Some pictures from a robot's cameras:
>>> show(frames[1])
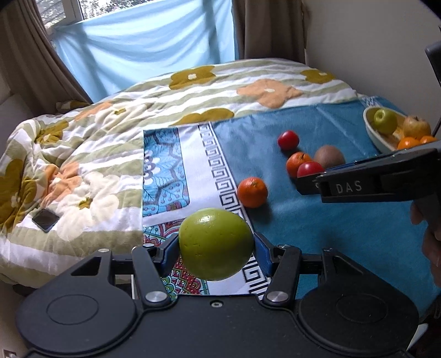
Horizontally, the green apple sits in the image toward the right.
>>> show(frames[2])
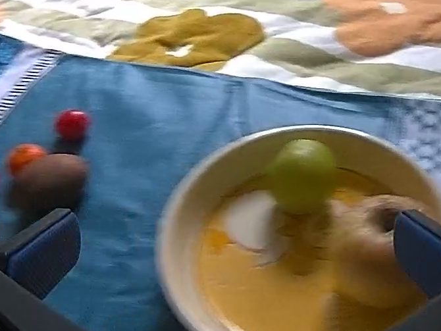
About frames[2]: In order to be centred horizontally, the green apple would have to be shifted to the left.
